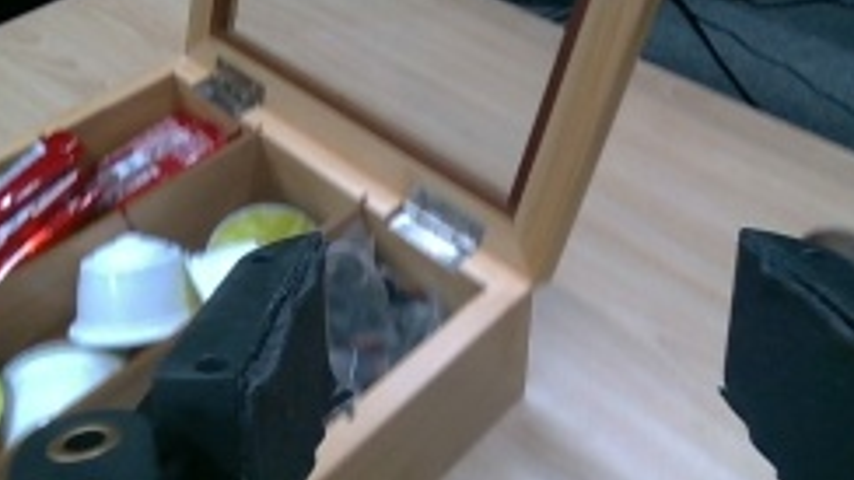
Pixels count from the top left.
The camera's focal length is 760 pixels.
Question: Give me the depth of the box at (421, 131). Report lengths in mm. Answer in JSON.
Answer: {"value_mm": 314}

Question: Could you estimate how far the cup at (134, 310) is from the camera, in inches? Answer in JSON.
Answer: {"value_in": 11.2}

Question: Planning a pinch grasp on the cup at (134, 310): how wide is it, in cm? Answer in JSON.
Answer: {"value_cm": 4.1}

